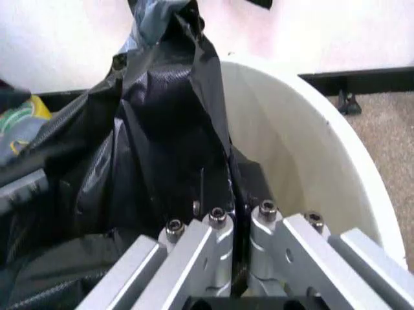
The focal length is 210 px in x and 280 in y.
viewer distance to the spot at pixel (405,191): 40.1 centimetres
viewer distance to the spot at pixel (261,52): 48.9 centimetres
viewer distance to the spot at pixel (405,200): 39.4 centimetres
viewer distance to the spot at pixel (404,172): 42.0 centimetres
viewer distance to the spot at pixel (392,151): 44.6 centimetres
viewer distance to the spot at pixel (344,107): 51.7 centimetres
